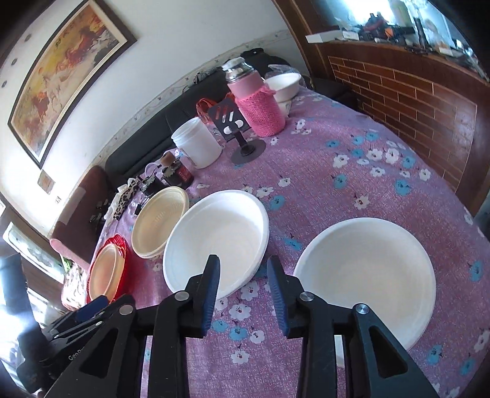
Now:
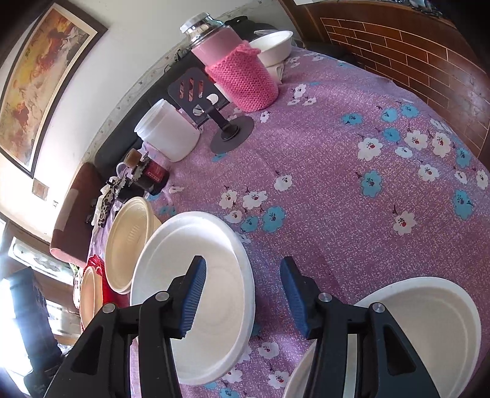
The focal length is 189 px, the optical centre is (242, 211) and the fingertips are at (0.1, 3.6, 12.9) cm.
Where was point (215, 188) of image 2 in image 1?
[236, 185]
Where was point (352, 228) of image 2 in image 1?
[327, 206]
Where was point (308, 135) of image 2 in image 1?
[303, 153]
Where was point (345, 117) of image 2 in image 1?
[328, 142]
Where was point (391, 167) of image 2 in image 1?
[353, 170]
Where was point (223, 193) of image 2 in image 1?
[242, 188]
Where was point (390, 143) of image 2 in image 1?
[354, 157]
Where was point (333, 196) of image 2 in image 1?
[316, 189]
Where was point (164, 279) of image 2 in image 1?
[194, 241]
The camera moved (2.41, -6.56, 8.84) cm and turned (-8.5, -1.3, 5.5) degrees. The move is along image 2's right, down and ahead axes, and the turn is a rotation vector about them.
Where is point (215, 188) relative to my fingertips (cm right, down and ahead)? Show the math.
Same point in image 1: (236, 185)
Lens distortion: small
With the camera's turn undone = (236, 185) rotated by (8.5, 1.3, -5.5) degrees = (236, 156)
Parallax in y = 156 - 188 = -32 px
Pixels from centre = 156 - 211 = -55 px
Depth = (focal length * move down - pixels from centre * move ahead) / parallax = (189 * (-6.56) - (-55) * 8.84) / (-32) = (-1239.84 - (-486.2)) / (-32) = -753.64 / (-32) = 23.6 cm
Right of the camera = (x - centre x) * depth / focal length = (215 - 242) * 23.6 / 189 = -3.4 cm
Down from the camera = (y - centre y) * depth / focal length = (188 - 211) * 23.6 / 189 = -2.9 cm
From the fingertips = (right, down, depth) - fingertips = (-3.4, -2.9, 23.6) - (0.1, 3.6, 12.9) = (-3.5, -6.5, 10.7) cm
Would closing now pinch that exact spot? no
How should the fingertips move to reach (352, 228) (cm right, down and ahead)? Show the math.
Same point in image 1: (327, 206)
Lens distortion: too large to triangulate
Depth: about 13.4 cm
Right of the camera: about 8.9 cm
Down from the camera: about 1.4 cm
From the fingertips = (right, down, depth) - fingertips = (8.9, 1.4, 13.4) - (0.1, 3.6, 12.9) = (8.8, -2.2, 0.5) cm
Would closing now pinch that exact spot? no
